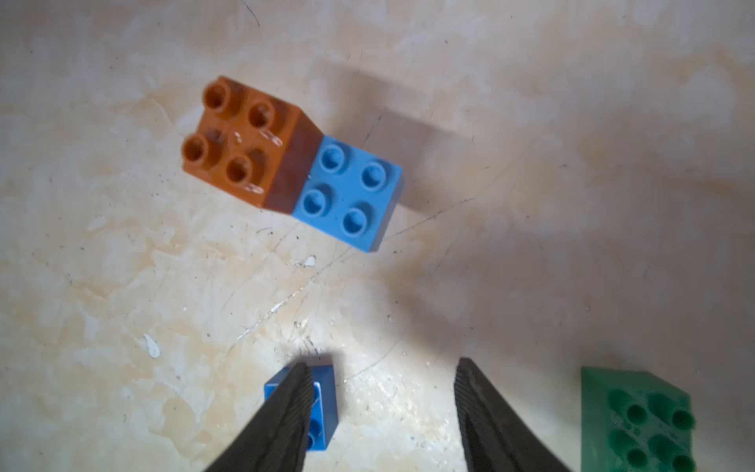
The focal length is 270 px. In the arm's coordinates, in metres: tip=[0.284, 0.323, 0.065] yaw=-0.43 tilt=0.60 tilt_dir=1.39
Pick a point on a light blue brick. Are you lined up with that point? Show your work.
Light blue brick: pixel (350, 195)
Where the gripper would land if lowered vertically: (396, 342)
Offset right in the picture ≈ -0.010 m
Offset up in the picture ≈ 0.063 m
Picture right, in the arm's axes = (cos(yaw), sin(yaw)) = (cos(-0.43), sin(-0.43)) = (0.909, -0.417)
Picture up, in the arm's axes = (-sin(yaw), cos(yaw)) = (0.417, 0.909)
Move = offset right × picture right + offset up × picture up = -0.010 × (0.909, -0.417) + 0.063 × (0.417, 0.909) = (0.017, 0.061) m
Target = tip + move = (0.284, 0.323) + (0.017, 0.061) = (0.301, 0.384) m
Length of the move = √(0.017² + 0.061²) = 0.063 m
Lined up (within 0.02 m)? 0.063 ≥ 0.02, so no
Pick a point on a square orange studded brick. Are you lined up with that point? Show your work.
Square orange studded brick: pixel (250, 151)
Where the gripper would land if lowered vertically: (396, 342)
Offset right in the picture ≈ -0.036 m
Offset up in the picture ≈ 0.071 m
Picture right, in the arm's axes = (cos(yaw), sin(yaw)) = (cos(-0.43), sin(-0.43)) = (0.909, -0.417)
Picture up, in the arm's axes = (-sin(yaw), cos(yaw)) = (0.417, 0.909)
Move = offset right × picture right + offset up × picture up = -0.036 × (0.909, -0.417) + 0.071 × (0.417, 0.909) = (-0.003, 0.080) m
Target = tip + move = (0.284, 0.323) + (-0.003, 0.080) = (0.281, 0.403) m
Length of the move = √((-0.003)² + 0.080²) = 0.080 m
Lined up (within 0.02 m)? 0.080 ≥ 0.02, so no
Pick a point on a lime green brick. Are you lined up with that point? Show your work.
Lime green brick: pixel (638, 420)
Where the gripper would land if lowered vertically: (396, 342)
Offset right in the picture ≈ 0.105 m
Offset up in the picture ≈ -0.020 m
Picture right, in the arm's axes = (cos(yaw), sin(yaw)) = (cos(-0.43), sin(-0.43)) = (0.909, -0.417)
Picture up, in the arm's axes = (-sin(yaw), cos(yaw)) = (0.417, 0.909)
Move = offset right × picture right + offset up × picture up = 0.105 × (0.909, -0.417) + (-0.020) × (0.417, 0.909) = (0.087, -0.062) m
Target = tip + move = (0.284, 0.323) + (0.087, -0.062) = (0.371, 0.261) m
Length of the move = √(0.087² + (-0.062)²) = 0.107 m
Lined up (within 0.02 m)? 0.107 ≥ 0.02, so no
